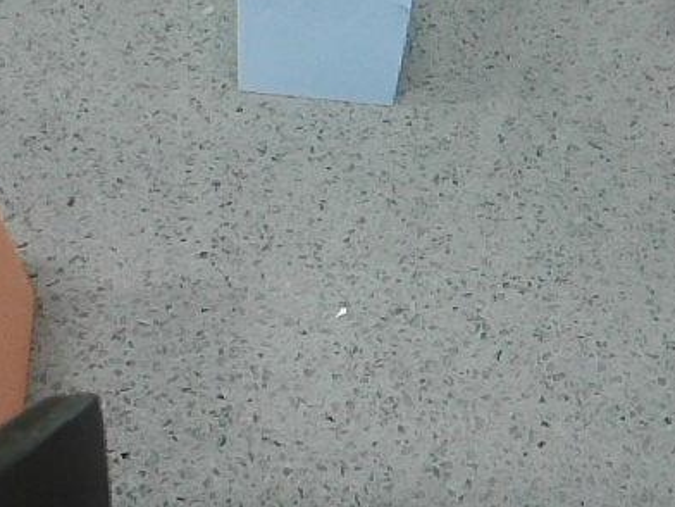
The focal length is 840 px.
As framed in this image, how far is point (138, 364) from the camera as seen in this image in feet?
0.866

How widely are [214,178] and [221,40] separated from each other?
0.069 meters

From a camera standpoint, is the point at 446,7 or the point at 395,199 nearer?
the point at 395,199

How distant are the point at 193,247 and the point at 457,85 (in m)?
0.127

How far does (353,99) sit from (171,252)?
95 millimetres

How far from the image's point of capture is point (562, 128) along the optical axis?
32.9cm

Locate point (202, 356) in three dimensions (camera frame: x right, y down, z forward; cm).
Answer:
(-4.1, 3.2, 26.6)

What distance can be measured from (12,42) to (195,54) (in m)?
0.066

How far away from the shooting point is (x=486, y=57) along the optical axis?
0.347m

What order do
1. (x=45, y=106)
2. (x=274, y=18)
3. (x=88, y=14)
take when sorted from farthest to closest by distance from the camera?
(x=88, y=14)
(x=45, y=106)
(x=274, y=18)

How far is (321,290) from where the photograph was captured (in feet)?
0.924

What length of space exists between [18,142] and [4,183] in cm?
1.8

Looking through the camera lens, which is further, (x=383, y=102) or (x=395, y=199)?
(x=383, y=102)

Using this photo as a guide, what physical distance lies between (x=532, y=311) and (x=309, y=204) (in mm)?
87

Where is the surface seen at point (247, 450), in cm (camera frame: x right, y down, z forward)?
(-2.6, 5.8, 25.1)

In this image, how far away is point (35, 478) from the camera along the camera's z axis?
84 millimetres

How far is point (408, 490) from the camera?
247 mm

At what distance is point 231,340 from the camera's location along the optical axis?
0.885ft

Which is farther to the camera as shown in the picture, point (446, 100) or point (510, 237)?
point (446, 100)

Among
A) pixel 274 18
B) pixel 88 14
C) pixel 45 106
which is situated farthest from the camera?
pixel 88 14

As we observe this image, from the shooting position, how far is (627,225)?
30.6 cm

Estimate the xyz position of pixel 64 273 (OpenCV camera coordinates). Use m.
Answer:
(-0.086, 0.006, 0.279)

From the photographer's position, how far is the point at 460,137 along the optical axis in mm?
323
